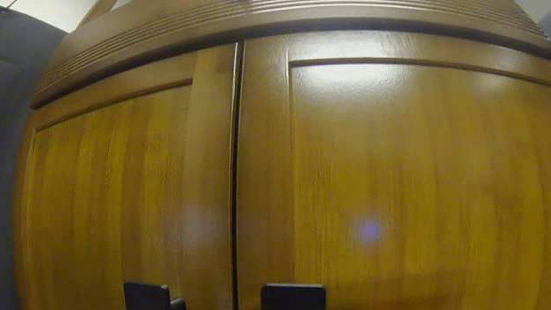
Q: From this vantage point, how far off is the point at (235,34)? Tell me briefly.
A: 20.0 cm.
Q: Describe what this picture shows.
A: A close view of a brown wooden cabinet with two closed panelled doors, a grooved top edge, and two black shapes near the bottom.
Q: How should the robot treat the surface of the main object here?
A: Gently, to avoid scratching the wood.
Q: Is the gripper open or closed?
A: It's hard to tell, because the black shapes at the bottom edge may or may not be its fingers.
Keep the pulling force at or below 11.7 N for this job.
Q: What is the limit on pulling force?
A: 11.7 N
